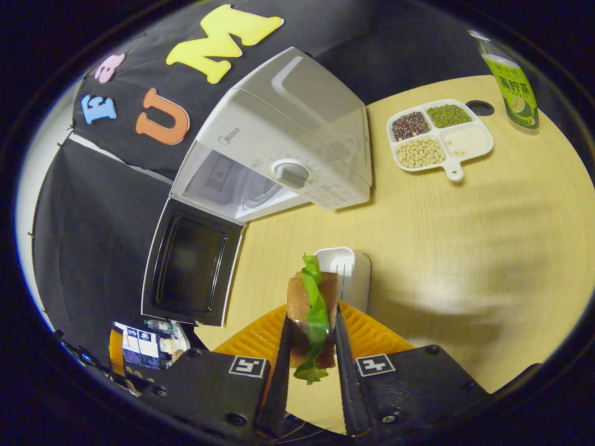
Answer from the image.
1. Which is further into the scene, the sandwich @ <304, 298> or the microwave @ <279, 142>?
microwave
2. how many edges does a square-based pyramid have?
Eight edges
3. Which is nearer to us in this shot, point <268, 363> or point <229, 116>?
point <268, 363>
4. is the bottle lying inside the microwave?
No, it's on the table.
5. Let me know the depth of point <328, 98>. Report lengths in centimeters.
24
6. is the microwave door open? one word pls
Yes
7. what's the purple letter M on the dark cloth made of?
The letter M is yellow, not purple, and I can't tell for sure what it's made of.
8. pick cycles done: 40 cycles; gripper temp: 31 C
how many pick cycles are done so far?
40 pick cycles are done so far.
